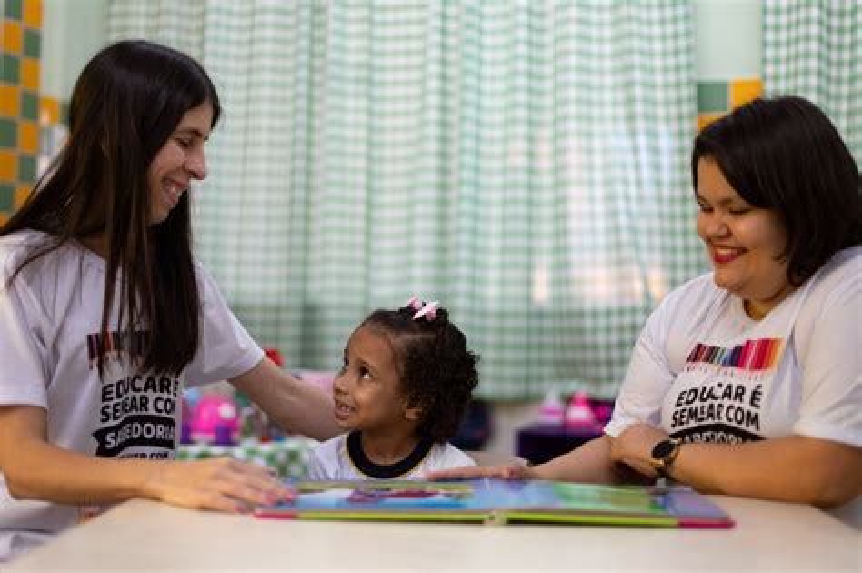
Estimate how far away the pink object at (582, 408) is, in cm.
418.8
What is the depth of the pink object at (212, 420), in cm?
341.0
